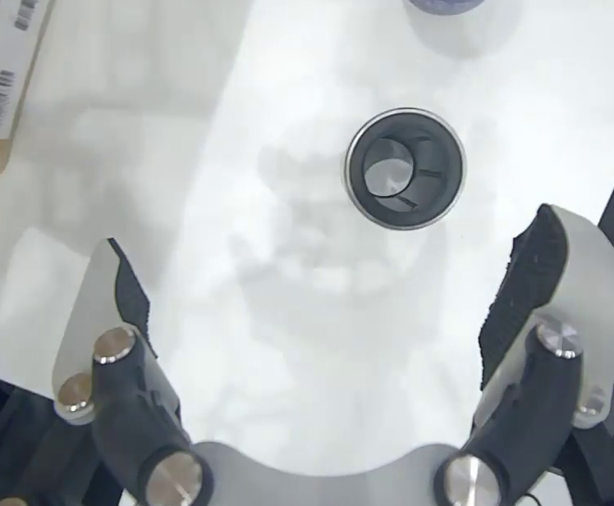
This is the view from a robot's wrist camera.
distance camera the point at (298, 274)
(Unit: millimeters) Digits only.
245
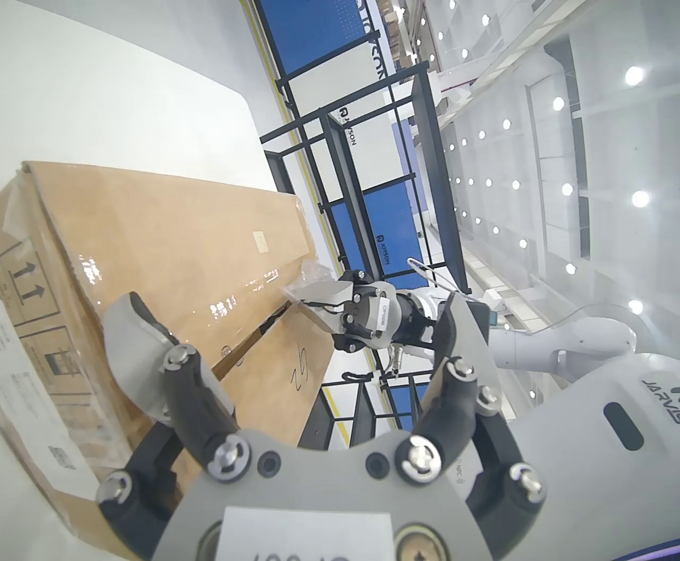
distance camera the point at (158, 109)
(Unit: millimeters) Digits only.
357
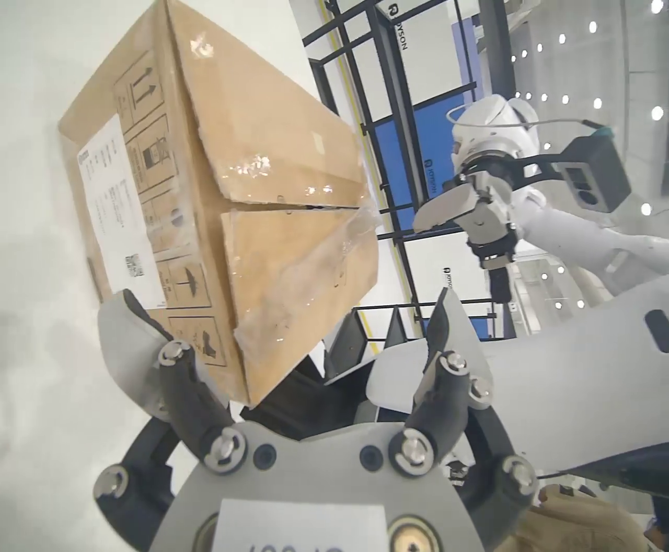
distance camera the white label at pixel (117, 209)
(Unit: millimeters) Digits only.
172
